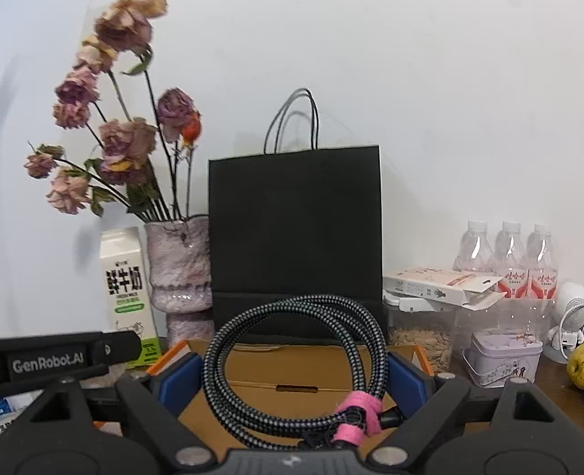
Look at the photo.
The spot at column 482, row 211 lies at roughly 49.4 centimetres from the camera.
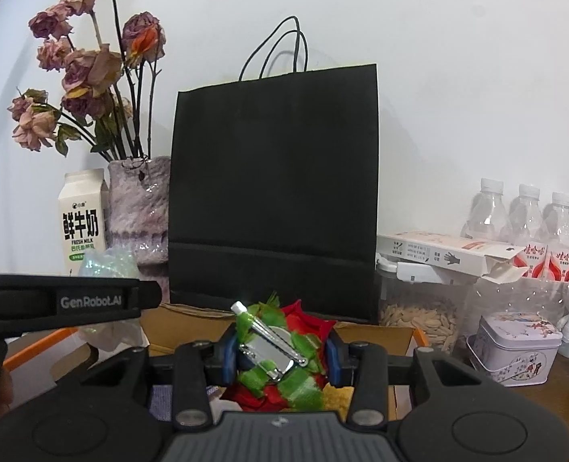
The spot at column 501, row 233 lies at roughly 32.7 centimetres from the camera.
